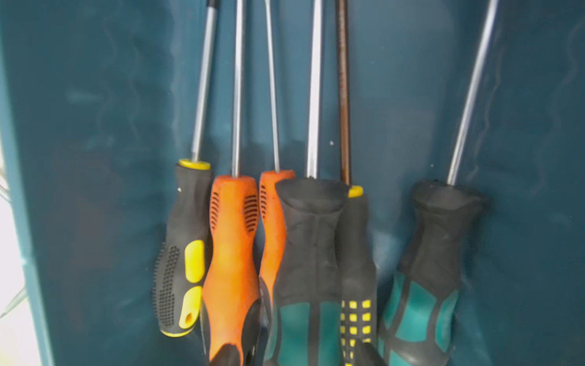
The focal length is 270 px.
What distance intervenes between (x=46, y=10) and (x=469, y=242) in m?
0.161

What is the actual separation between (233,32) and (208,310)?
116mm

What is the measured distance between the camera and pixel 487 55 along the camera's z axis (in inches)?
4.00

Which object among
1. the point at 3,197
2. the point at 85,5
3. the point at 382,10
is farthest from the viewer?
the point at 3,197

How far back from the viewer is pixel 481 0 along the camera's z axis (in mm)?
99

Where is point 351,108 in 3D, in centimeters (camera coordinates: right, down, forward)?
(2.6, -3.0, 11.6)

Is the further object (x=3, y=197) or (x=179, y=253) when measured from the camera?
(x=3, y=197)

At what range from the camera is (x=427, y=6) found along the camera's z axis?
0.103m

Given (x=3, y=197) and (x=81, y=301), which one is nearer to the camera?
(x=81, y=301)

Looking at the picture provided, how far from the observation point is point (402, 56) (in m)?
0.109

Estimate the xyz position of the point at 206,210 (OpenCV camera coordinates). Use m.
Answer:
(-0.040, 0.012, 0.125)

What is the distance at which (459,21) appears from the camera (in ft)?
0.334

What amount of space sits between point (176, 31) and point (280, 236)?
0.096 meters

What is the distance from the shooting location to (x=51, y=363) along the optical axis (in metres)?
0.088

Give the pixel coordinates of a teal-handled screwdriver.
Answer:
[304,272]

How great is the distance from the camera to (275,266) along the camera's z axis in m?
0.114

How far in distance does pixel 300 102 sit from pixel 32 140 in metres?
0.091

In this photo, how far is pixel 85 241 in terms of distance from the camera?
0.096m
